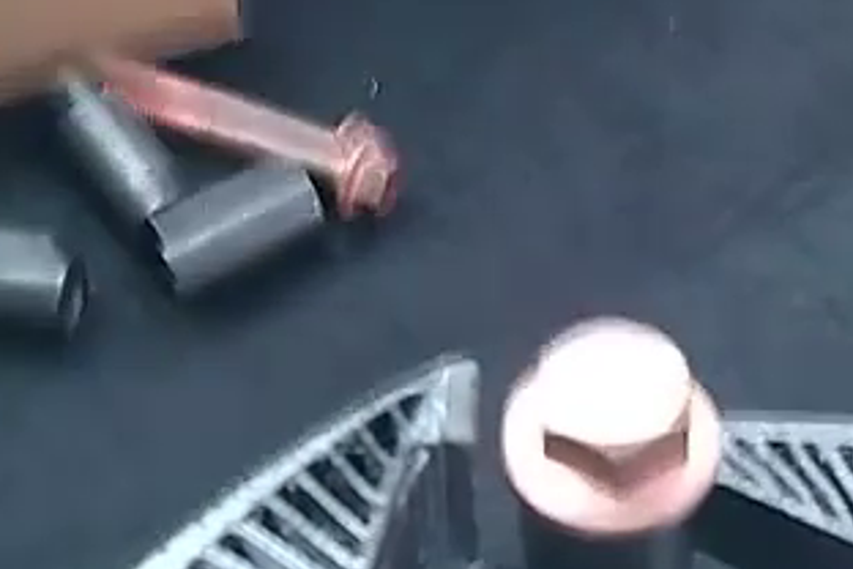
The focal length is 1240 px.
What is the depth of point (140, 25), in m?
0.278
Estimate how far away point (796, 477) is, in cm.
12.8
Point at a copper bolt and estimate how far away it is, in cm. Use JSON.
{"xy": [354, 157], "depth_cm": 26.7}
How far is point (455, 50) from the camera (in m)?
0.305
